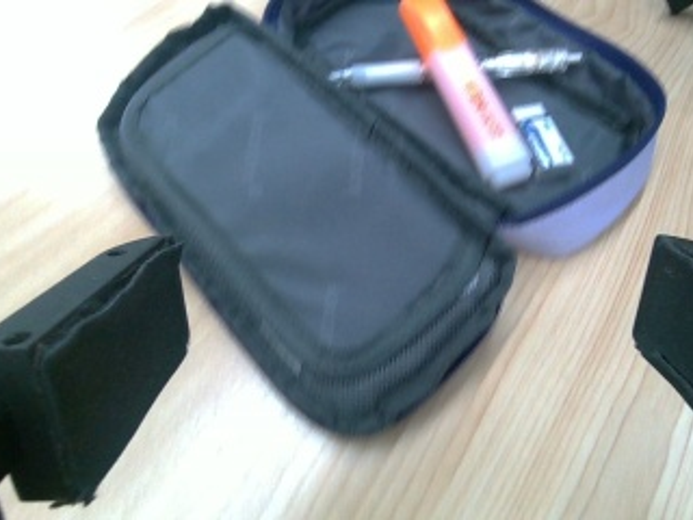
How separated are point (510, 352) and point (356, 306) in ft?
0.228

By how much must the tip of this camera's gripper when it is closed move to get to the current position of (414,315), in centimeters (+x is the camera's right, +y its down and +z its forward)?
(0.8, 1.9, 6.8)

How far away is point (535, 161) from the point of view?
0.760ft

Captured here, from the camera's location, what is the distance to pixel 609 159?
0.232m

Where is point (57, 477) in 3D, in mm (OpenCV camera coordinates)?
(-39, 30, 67)

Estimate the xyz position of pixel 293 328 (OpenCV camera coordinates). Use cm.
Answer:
(-2.1, 2.7, 18.8)

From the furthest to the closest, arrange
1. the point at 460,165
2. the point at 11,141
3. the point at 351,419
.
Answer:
the point at 11,141 > the point at 460,165 > the point at 351,419

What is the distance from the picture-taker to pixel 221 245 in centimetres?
20.9

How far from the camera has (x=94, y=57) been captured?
305 mm

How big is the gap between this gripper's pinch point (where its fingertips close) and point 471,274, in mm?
75

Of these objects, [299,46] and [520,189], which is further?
[299,46]

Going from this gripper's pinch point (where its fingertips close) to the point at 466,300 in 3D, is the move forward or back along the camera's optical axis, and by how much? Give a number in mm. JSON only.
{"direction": "forward", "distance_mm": 66}

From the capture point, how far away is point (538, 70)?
25.8cm

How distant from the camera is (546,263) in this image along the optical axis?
216 millimetres

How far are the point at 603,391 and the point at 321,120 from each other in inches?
6.71

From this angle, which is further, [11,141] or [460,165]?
[11,141]

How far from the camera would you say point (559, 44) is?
0.881 ft

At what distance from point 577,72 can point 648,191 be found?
0.080 m

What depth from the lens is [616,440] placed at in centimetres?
17.5

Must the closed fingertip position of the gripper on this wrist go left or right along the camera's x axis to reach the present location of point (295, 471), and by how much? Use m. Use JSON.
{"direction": "left", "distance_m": 0.037}

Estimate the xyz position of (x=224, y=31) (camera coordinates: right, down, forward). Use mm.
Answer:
(-63, -119, 249)

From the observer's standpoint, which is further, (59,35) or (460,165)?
(59,35)

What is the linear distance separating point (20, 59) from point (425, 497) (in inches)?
13.39

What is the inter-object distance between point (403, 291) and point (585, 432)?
0.091 m

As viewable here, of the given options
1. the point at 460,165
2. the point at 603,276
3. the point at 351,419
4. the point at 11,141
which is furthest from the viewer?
the point at 11,141

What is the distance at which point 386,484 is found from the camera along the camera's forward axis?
173 mm
